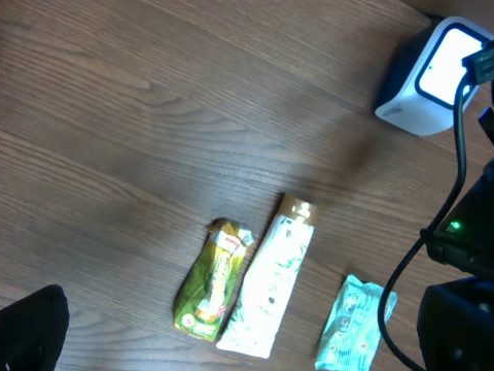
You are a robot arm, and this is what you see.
You're looking through the wrist camera. How would you move to aim straight at the white scanner at <433, 70>? Tell me briefly.
0.231 m to the right and 0.023 m up, then it's aligned.

What's the along-axis gap between the gripper tips and the white scanner at <433, 70>? Tell me briefly.
That'd be 0.341 m.

